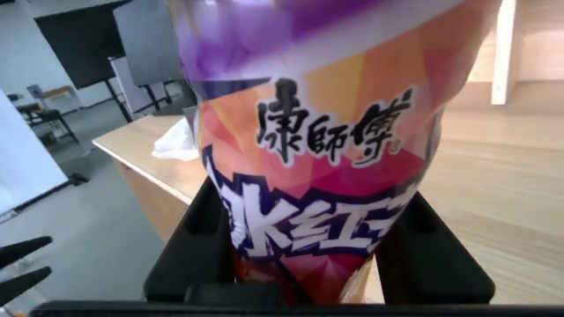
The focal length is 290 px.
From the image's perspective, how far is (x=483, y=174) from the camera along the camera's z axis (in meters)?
0.324

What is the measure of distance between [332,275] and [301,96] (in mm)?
53

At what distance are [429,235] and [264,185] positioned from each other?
0.166ft

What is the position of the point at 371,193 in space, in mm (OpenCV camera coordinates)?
(20, 8, 64)

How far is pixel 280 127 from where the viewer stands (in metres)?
0.055

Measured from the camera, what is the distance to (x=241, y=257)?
8.0cm

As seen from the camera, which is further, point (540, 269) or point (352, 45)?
point (540, 269)

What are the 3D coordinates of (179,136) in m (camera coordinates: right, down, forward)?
(-0.220, -0.046, 0.616)

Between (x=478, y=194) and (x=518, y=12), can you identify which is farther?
(x=518, y=12)

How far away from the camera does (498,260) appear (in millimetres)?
237

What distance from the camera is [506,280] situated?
0.727 feet

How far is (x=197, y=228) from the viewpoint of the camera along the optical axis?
0.277ft

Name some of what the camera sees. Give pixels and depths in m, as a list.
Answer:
- bottle [326,176]: 0.060 m

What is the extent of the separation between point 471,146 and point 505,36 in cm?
17.0

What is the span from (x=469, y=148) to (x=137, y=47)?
116.6cm

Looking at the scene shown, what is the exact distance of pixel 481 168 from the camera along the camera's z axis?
0.333m

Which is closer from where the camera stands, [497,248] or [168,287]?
[168,287]

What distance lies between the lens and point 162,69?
105.4 cm
